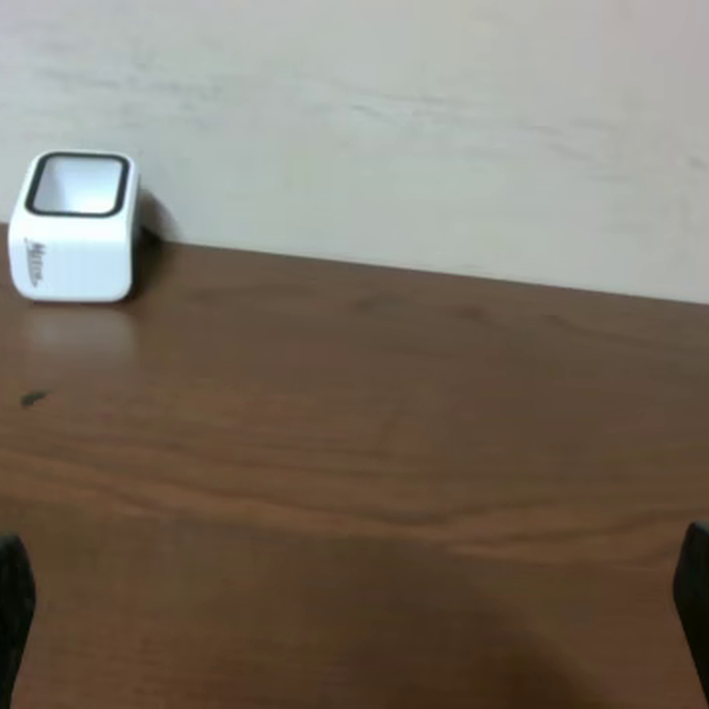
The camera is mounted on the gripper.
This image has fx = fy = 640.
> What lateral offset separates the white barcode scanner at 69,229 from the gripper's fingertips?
Left: 8.0 inches.
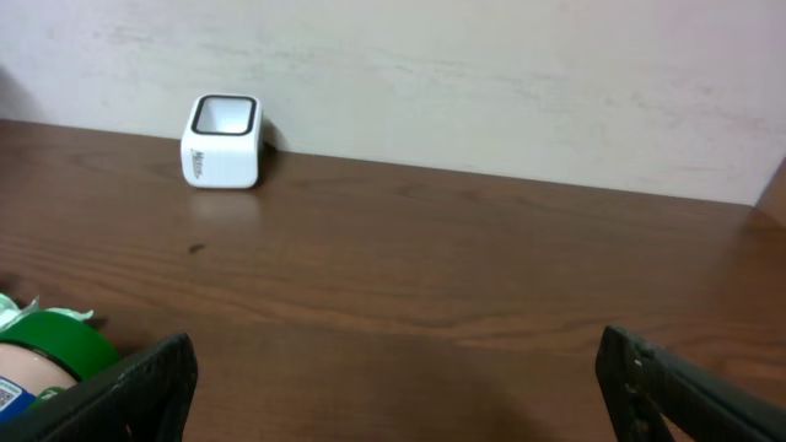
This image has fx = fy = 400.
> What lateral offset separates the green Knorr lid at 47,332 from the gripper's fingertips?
Left: 7.3 inches.
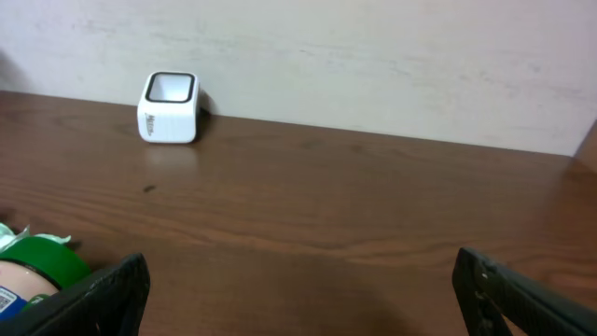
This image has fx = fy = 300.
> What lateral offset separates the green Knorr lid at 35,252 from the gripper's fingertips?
Left: 7.3 inches.
